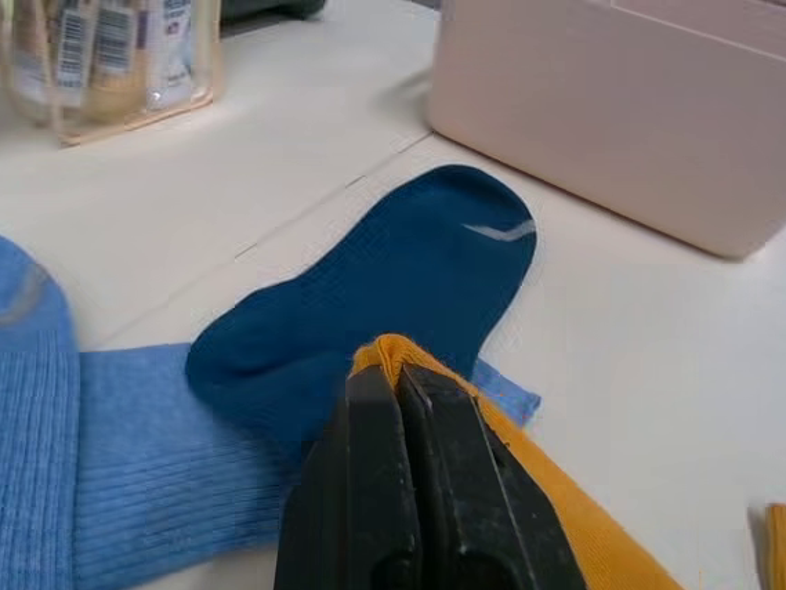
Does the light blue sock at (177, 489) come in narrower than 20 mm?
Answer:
no
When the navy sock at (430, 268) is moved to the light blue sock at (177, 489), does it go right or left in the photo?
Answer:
left
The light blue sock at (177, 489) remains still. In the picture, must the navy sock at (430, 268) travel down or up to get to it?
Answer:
down
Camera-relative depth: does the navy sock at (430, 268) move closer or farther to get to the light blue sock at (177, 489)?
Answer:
closer
